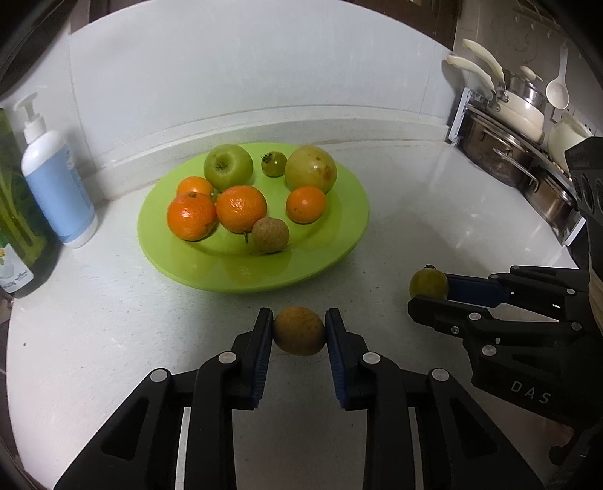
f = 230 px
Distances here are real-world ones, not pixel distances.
* **Euclidean the point at x=374, y=411–the point at x=443, y=213:** 10.3 in
* **camera range to the point at x=381, y=291:** 6.6 in
* **the point at x=167, y=326-the point at x=374, y=411 closer to camera:** The point at x=374, y=411
